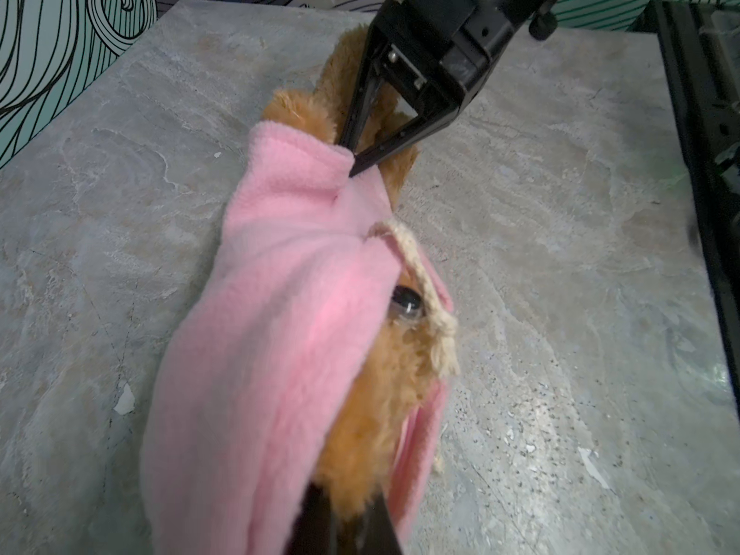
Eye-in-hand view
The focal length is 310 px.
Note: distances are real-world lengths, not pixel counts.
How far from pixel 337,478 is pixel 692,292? 12.6 inches
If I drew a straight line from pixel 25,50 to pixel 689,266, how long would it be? 29.4 inches
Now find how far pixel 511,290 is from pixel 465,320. 1.8 inches
